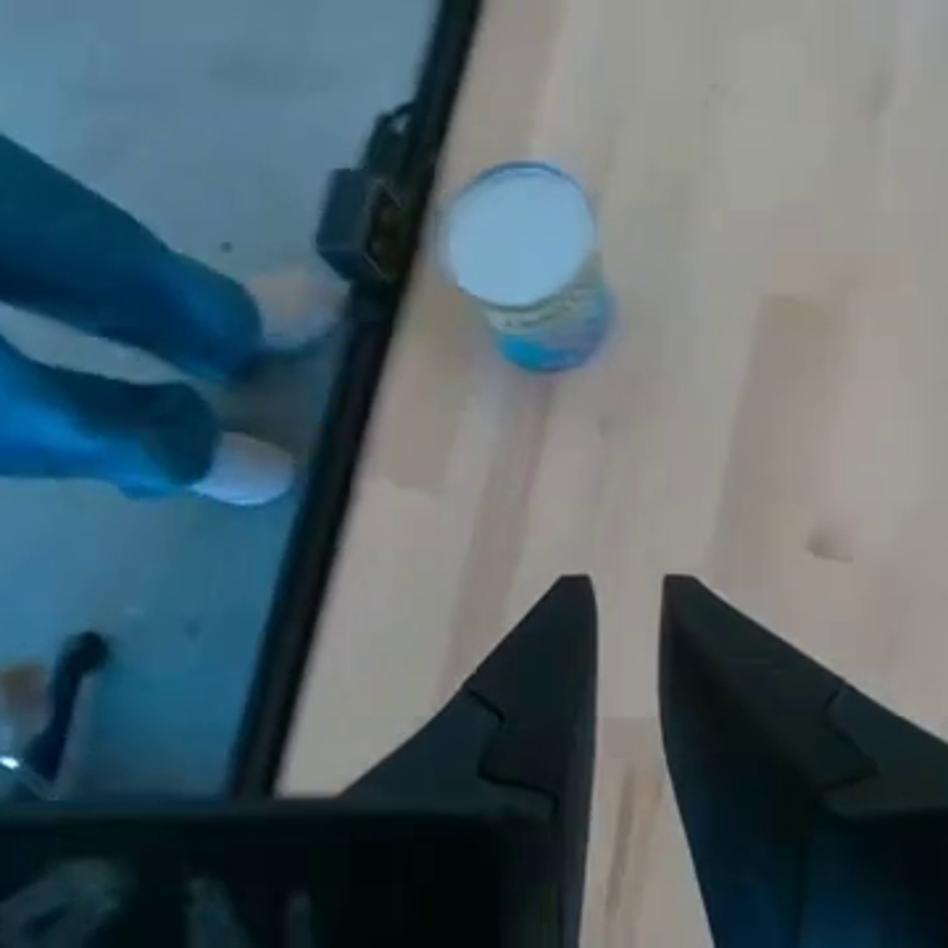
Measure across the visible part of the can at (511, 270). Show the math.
Real size ≈ 6.1 cm
Endpoints: (455, 282), (595, 254)
Apparent size = sqrt((595 - 455)^2 + (282 - 254)^2) = 143 px
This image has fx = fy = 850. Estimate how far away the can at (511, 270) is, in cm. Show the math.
Distance = focal length * real size / apparent size = 850 * 6.1 / 143 = 36.3 cm
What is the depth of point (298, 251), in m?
1.45
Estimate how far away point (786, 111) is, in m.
0.46
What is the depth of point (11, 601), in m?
1.40
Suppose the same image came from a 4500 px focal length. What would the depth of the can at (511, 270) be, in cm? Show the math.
Distance = focal length * real size / apparent size = 4500 * 6.1 / 143 = 192.0 cm
